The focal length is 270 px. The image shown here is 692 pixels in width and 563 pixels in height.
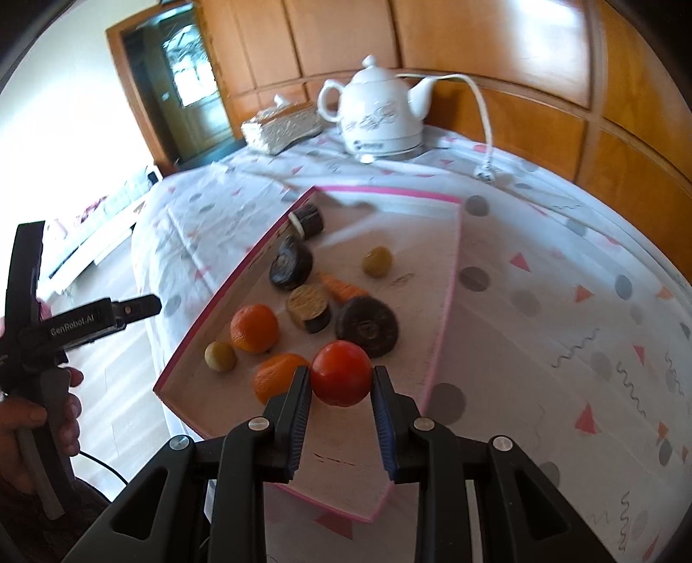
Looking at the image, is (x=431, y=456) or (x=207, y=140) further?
(x=207, y=140)

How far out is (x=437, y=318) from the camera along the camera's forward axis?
0.20m

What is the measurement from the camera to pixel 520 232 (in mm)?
249

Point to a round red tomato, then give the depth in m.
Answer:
[341,377], 0.106 m

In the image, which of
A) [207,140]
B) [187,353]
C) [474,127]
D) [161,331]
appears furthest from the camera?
[207,140]

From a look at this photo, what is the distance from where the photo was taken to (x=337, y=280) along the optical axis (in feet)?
0.73

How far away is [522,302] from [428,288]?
0.301 feet

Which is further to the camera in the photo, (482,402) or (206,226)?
(206,226)

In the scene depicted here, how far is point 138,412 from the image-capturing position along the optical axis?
0.78 metres

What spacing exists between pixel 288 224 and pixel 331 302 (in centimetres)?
12.2

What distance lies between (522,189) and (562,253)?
0.14 meters

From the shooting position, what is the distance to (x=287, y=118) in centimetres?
51.1

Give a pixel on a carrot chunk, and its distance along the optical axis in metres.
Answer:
(341, 288), 0.212 metres

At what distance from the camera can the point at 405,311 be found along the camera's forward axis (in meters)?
0.21

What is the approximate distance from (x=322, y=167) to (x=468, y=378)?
0.40m

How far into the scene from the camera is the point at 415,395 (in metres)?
0.17

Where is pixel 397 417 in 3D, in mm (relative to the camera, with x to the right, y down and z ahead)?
(19, 38, 80)

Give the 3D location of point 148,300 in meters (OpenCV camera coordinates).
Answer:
(-0.153, -0.001, 0.172)

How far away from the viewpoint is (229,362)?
194 mm

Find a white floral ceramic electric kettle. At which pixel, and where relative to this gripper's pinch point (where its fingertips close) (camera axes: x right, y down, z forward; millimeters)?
(378, 119), offset (61, -330, 222)

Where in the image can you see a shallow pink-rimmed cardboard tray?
(449, 277)
